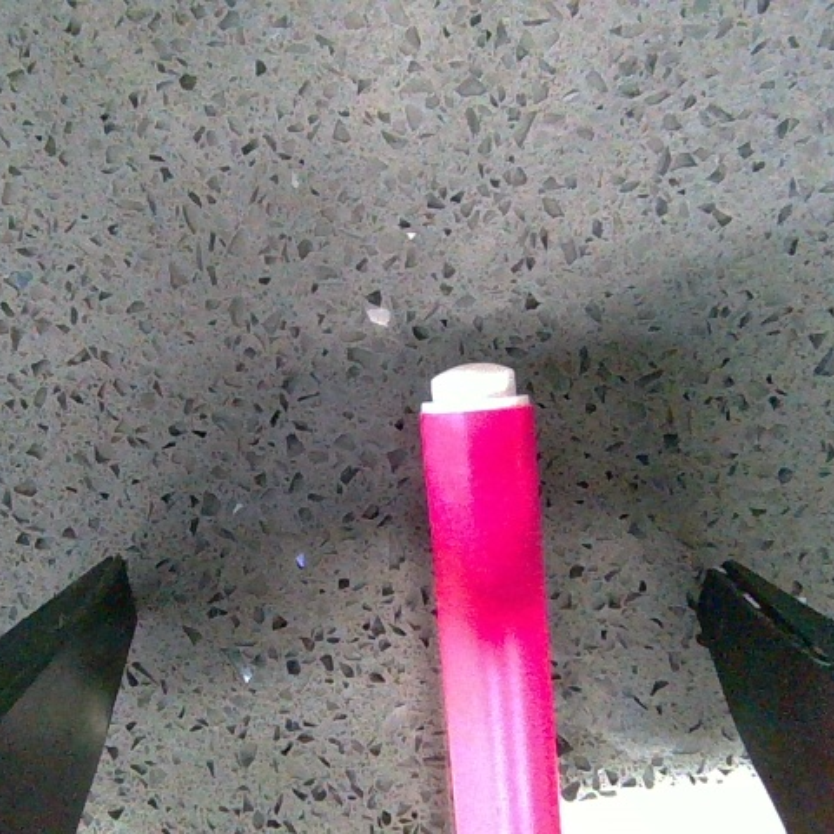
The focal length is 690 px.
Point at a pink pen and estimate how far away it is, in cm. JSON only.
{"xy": [475, 424], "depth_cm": 8.8}
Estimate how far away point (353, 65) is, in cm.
9.9
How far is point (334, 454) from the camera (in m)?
0.100
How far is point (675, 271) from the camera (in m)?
0.098
